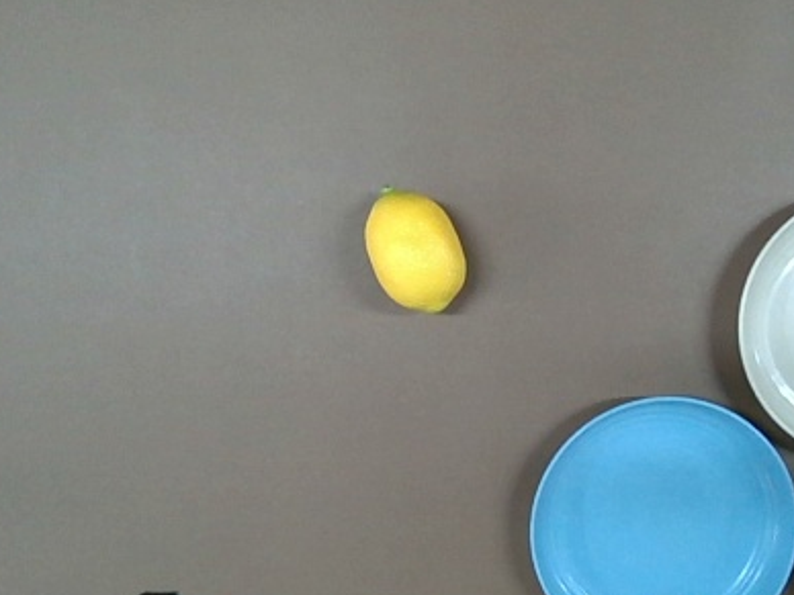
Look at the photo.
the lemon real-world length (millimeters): 87
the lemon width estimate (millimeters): 59
